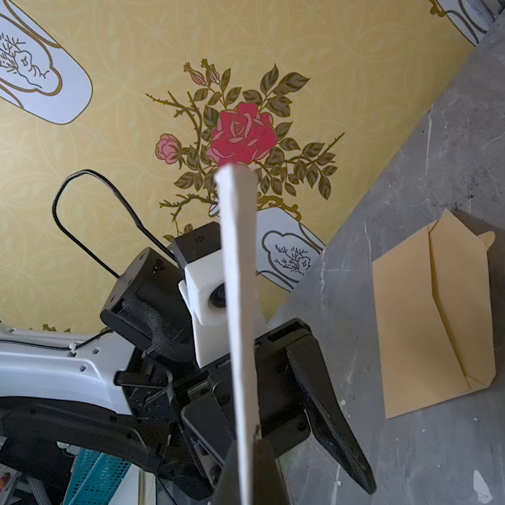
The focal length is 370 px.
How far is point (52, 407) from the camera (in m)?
0.390
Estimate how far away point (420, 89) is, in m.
0.664
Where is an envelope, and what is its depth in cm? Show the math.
Pixel: (433, 274)
Edges: (376, 317), (490, 307)
Span in the image = √((490 - 376)² + (317 - 307)²) = 114 px
Physical span ≈ 13.4 cm
Depth = focal length × physical span / span in the image = 370 × 13.4 / 114 = 43.5 cm
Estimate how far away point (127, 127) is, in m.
0.614
